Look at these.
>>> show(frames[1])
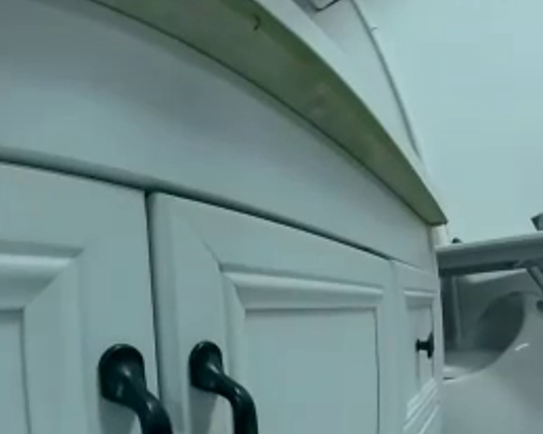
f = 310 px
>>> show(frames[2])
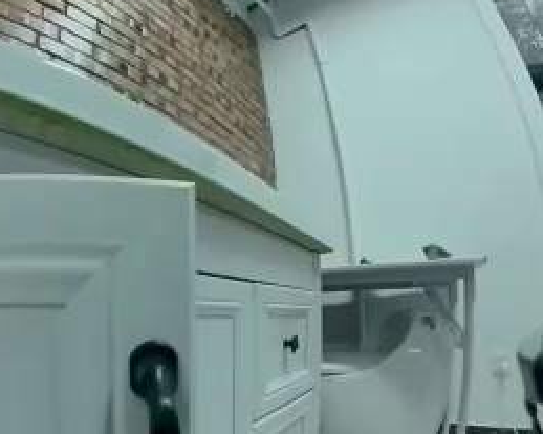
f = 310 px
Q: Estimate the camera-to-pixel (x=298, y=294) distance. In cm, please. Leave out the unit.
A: 66.6
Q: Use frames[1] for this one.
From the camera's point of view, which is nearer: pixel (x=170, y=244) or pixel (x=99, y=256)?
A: pixel (x=99, y=256)
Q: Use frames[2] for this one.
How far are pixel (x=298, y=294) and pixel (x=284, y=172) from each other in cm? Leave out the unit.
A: 130.1
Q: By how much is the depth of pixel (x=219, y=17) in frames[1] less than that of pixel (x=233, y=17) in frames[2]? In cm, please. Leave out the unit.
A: 181.1
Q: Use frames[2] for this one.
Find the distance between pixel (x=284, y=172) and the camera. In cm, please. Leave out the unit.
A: 190.3
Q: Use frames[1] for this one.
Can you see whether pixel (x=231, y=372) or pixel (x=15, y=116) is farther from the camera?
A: pixel (x=231, y=372)
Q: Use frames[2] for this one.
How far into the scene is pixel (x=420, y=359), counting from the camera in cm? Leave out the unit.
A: 98.2
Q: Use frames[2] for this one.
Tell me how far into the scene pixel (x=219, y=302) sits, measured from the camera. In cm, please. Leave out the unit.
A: 40.4
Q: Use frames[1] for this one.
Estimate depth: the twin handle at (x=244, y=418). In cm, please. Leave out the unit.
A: 10.7
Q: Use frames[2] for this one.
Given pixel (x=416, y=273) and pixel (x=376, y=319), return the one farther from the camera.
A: pixel (x=376, y=319)
